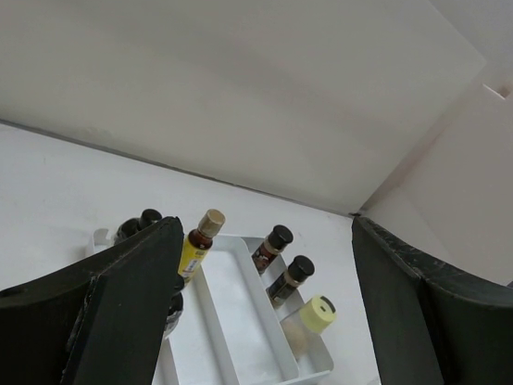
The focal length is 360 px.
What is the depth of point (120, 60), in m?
0.615
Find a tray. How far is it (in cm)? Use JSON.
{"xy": [227, 352], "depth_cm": 50.0}
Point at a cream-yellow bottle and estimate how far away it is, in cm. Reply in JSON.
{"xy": [198, 241], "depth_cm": 49.6}
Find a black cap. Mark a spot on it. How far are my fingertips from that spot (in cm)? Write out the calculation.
Where the fingertips would meet: at (266, 224), depth ≈ 14.9 cm
Black cap: at (281, 237), depth ≈ 62.6 cm
Forward = object depth - fingertip depth = 62.6 - 14.9 = 47.7 cm
Right of the fingertips ≈ 0.7 cm
Down from the fingertips ≈ 7.4 cm
Distance = sqrt(forward^2 + right^2 + down^2) = sqrt(47.7^2 + 0.7^2 + 7.4^2) = 48.3 cm
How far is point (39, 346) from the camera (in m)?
0.061
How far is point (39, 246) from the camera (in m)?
0.479
